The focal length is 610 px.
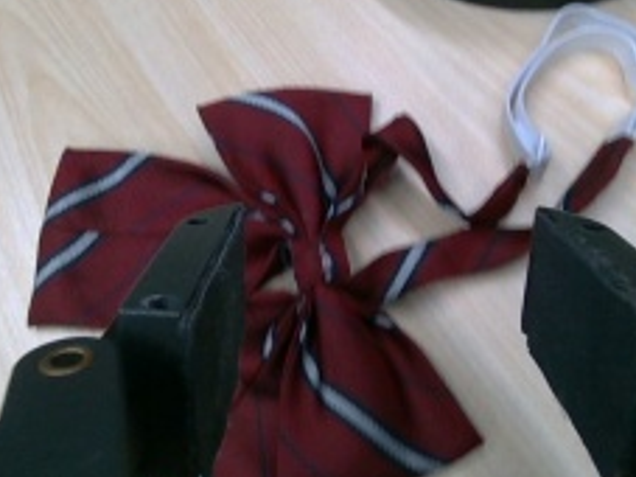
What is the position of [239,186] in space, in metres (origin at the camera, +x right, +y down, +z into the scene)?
(-0.026, -0.017, 0.200)

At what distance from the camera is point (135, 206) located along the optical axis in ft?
0.676

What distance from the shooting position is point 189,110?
0.224 m

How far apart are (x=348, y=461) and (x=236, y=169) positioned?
9.6 centimetres

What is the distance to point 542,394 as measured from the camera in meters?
0.176

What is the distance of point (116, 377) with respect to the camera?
0.064 metres

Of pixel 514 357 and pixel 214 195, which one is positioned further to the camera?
pixel 214 195

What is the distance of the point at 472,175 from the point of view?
0.662 feet

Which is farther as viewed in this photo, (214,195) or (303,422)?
(214,195)

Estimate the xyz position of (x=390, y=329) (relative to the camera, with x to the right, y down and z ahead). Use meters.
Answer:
(0.022, 0.027, 0.182)

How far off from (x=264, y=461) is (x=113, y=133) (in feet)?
0.422

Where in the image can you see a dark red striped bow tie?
(295, 276)

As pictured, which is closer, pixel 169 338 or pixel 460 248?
pixel 169 338

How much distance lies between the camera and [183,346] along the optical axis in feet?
0.231

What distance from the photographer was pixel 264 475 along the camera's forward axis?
0.567ft

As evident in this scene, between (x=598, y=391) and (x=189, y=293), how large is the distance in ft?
0.178

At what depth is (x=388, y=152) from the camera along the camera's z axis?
0.193 meters

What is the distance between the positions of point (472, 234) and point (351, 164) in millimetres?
46
